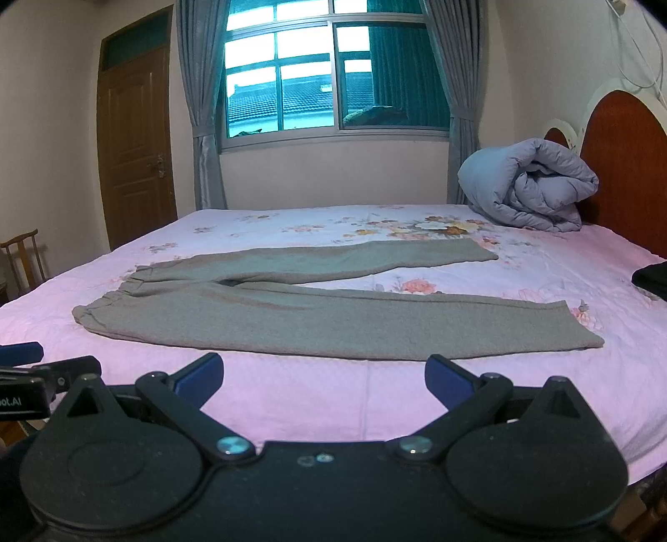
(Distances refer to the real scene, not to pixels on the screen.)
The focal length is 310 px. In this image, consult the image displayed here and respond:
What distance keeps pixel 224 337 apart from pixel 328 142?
1798mm

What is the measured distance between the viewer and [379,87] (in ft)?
5.87

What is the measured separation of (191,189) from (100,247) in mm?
1139

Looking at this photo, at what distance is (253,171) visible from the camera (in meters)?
1.98

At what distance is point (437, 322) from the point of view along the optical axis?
0.42m

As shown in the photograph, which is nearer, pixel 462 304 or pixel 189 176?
pixel 462 304

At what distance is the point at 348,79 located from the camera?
5.879 ft

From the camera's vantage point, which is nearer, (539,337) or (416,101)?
(539,337)

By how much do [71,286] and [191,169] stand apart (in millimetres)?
1597

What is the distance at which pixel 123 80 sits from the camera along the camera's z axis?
5.615ft

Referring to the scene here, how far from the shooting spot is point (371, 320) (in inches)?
17.23

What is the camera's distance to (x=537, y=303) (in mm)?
443

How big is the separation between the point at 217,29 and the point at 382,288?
2.22 meters

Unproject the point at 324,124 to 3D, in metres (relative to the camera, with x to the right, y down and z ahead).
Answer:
(-0.032, -1.091, 1.925)

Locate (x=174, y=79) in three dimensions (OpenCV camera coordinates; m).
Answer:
(-1.146, -1.522, 1.719)

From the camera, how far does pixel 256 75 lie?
1823mm

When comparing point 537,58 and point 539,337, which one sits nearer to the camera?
point 539,337
